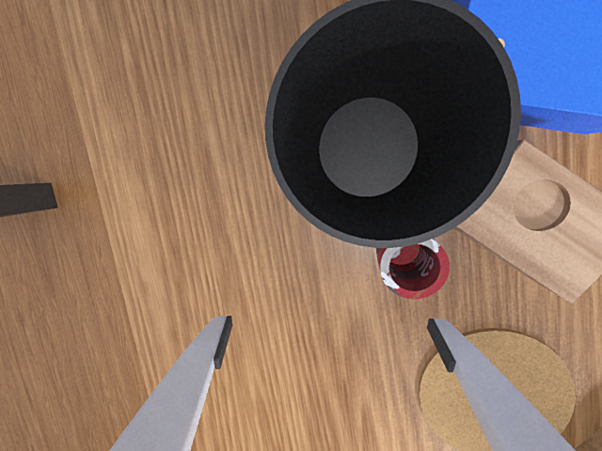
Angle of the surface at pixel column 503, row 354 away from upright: 90 degrees
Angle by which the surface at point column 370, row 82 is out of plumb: 6 degrees
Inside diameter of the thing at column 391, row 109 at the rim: 0.070 m
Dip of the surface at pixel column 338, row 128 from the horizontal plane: 0 degrees
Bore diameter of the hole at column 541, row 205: 0.023 m
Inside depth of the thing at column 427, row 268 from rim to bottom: 0.044 m
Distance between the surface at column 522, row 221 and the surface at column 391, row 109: 0.093 m
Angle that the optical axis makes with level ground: 77 degrees
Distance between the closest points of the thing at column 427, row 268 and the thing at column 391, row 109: 0.013 m
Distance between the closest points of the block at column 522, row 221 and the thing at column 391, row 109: 0.016 m
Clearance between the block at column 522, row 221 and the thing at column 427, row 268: 0.011 m
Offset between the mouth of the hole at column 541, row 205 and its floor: 0.004 m
